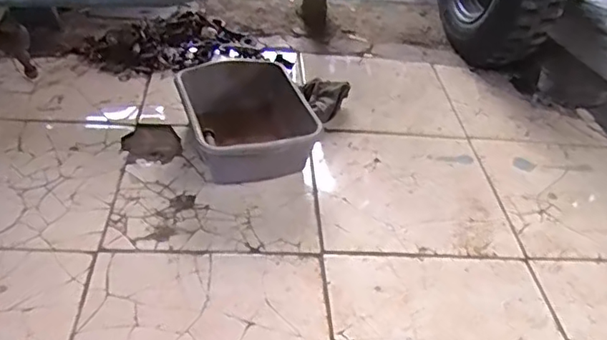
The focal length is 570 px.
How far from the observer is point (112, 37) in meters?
1.570

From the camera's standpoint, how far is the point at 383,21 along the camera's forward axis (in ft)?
6.492

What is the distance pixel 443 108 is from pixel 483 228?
0.468 metres

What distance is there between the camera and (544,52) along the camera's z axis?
5.310 ft

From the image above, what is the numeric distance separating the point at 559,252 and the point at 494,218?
0.140 m

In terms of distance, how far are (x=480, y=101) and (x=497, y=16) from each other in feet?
0.751

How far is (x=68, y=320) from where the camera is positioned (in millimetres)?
895

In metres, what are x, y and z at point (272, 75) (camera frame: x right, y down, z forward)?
(-0.073, -0.221, 1.334)

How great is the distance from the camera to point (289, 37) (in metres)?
1.772

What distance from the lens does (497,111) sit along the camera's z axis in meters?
1.550

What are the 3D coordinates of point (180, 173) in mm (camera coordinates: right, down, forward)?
(-265, 7, 1233)

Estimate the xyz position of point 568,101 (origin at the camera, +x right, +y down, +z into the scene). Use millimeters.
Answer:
(752, -194, 1622)

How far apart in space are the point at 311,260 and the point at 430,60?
0.933m

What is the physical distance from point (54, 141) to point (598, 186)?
123.2 cm

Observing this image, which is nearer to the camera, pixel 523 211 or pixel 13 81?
pixel 523 211

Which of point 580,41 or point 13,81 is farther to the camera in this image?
point 580,41

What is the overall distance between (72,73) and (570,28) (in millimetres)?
1697

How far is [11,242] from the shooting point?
1018mm

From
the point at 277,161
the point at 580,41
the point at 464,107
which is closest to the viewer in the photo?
the point at 277,161

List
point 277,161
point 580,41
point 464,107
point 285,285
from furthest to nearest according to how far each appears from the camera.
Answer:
point 580,41, point 464,107, point 277,161, point 285,285

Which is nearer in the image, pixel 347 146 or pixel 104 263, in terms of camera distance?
pixel 104 263

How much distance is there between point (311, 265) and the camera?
1044 millimetres

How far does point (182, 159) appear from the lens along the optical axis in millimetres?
1259
